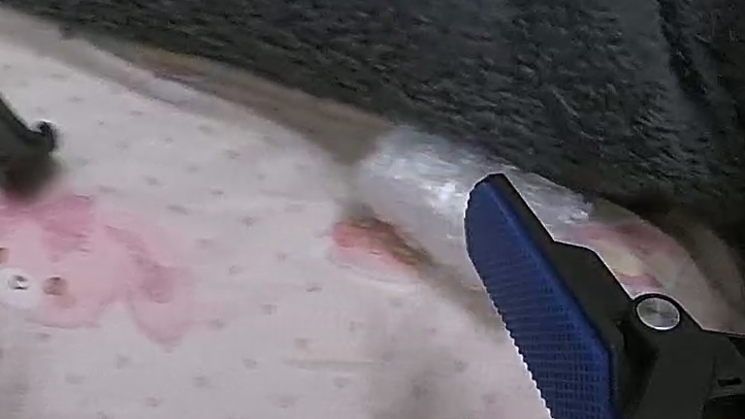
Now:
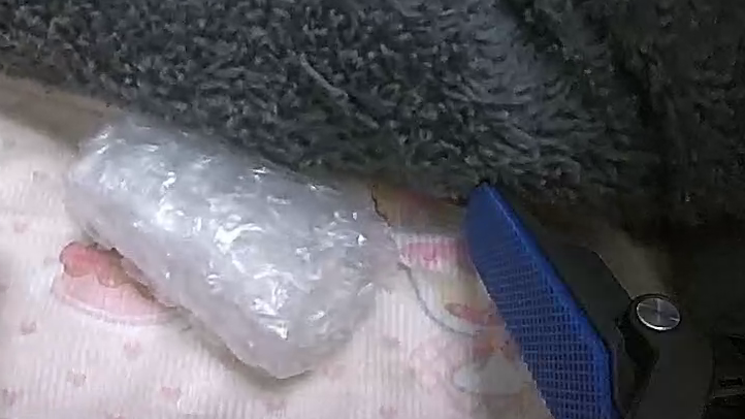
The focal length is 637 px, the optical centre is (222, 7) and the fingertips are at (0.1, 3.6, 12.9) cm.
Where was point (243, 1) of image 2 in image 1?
[516, 47]
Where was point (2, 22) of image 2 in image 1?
[321, 43]
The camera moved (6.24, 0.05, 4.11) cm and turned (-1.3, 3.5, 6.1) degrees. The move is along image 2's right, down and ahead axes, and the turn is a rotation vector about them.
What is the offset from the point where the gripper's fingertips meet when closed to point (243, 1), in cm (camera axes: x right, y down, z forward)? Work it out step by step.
Same point in image 1: (516, 47)
Lens distortion: too large to triangulate
Estimated depth ≈ 11.1 cm
Right of the camera = (x − centre x) × depth / focal length = (243 − 222) × 11.1 / 637 = 0.4 cm
Down from the camera = (y − centre y) × depth / focal length = (1 − 7) × 11.1 / 637 = -0.1 cm
From the fingertips = (right, down, depth) − fingertips = (0.4, -0.1, 11.1) − (0.1, 3.6, 12.9) = (0.3, -3.7, -1.8) cm
Between the fingers? no
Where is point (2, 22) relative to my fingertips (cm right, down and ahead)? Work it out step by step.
Same point in image 1: (321, 43)
Lens distortion: small
Corrected for the turn = (321, 43) rotated by (1.3, -3.5, -6.1) degrees = (284, 20)
Parallax in x = 284 − 2 = 282 px
Pixels from centre = 284 − 222 = 62 px
Depth = (focal length × move right − pixels from centre × move ahead) / parallax = (637 × 6.24 − 62 × 4.11) / 282 = (3974.88 − 254.82) / 282 = 3720.06 / 282 = 13.2 cm
Right of the camera ≈ -4.8 cm
Down from the camera ≈ 0.3 cm
From the fingertips = (right, down, depth) − fingertips = (-4.8, 0.3, 13.2) − (0.1, 3.6, 12.9) = (-4.9, -3.3, 0.3) cm
Between the fingers? no
